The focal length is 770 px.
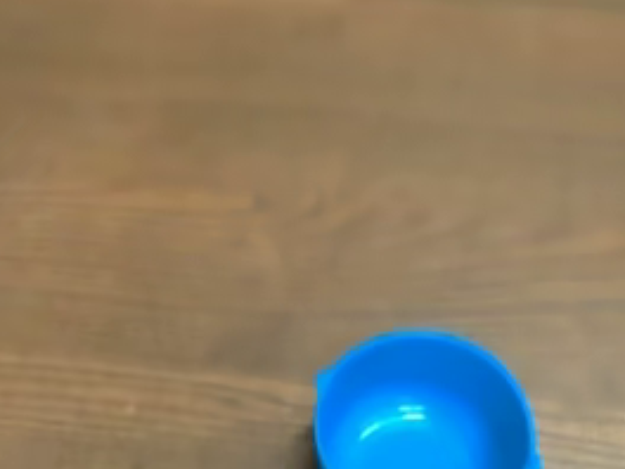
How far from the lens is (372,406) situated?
34.4 centimetres

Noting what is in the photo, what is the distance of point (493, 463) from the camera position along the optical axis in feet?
1.06

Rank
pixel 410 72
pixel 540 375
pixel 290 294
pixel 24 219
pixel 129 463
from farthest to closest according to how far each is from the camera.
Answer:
1. pixel 410 72
2. pixel 24 219
3. pixel 290 294
4. pixel 540 375
5. pixel 129 463

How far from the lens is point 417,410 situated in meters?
0.35

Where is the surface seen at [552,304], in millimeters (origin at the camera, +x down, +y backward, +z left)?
(37, -397, -127)

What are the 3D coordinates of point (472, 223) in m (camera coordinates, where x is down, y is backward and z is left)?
(-0.006, -0.438, -0.092)

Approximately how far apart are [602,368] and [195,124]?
0.942 ft

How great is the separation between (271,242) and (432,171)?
113 mm

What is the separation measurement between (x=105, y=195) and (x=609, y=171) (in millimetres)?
305

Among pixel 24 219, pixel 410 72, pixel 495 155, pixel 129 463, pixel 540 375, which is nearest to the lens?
pixel 129 463

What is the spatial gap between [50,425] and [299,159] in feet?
0.69

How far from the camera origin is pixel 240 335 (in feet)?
1.26

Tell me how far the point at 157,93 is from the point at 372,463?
11.73 inches

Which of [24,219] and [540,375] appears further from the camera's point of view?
[24,219]

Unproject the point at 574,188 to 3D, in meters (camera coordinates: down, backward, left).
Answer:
(-0.028, -0.458, -0.159)

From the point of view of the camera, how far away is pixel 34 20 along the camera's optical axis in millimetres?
582

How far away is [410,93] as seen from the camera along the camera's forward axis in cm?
52.2

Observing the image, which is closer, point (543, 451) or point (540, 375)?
point (543, 451)

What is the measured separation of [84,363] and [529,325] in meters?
0.22

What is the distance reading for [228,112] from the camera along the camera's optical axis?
507mm

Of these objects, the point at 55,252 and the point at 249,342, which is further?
the point at 55,252

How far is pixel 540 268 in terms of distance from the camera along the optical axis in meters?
0.41

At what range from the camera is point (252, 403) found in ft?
1.18
